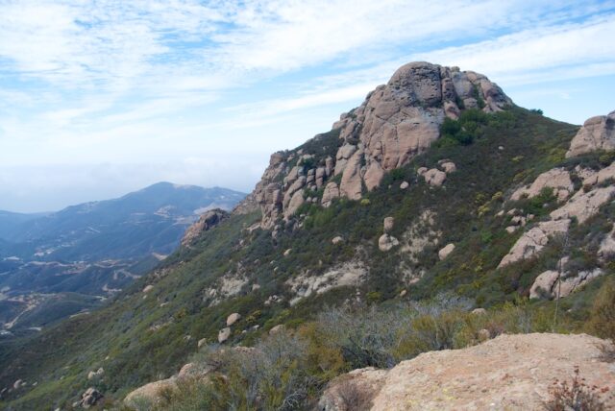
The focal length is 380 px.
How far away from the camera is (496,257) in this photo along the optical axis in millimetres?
31578

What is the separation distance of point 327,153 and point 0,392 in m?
67.4

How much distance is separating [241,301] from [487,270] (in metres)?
27.6

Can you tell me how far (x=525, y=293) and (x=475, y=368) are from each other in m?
17.3

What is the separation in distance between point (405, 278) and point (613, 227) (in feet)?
58.8

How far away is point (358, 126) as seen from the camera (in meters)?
64.1

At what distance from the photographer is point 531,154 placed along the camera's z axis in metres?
47.6

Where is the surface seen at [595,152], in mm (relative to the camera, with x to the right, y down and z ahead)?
(28448, -5272, 37188)

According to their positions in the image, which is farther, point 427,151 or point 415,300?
point 427,151

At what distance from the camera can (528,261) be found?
89.2 feet

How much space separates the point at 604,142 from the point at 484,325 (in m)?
33.0

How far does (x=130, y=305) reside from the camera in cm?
7369

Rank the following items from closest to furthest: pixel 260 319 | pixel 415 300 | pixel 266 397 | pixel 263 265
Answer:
pixel 266 397 < pixel 415 300 < pixel 260 319 < pixel 263 265

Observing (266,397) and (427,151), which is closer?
(266,397)

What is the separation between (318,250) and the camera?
47.3 metres

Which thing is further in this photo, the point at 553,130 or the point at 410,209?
the point at 553,130

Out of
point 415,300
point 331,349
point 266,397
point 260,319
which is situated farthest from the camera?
point 260,319

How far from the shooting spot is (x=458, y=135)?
2084 inches

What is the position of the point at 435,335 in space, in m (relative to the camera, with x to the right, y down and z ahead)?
(5.49, 5.58, 16.11)

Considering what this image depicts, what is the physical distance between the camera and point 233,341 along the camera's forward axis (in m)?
38.3

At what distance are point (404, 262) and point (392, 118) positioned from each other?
24.7 m

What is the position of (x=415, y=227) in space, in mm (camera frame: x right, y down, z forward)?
(12320, 2464, 42875)

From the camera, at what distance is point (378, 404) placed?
11.3m
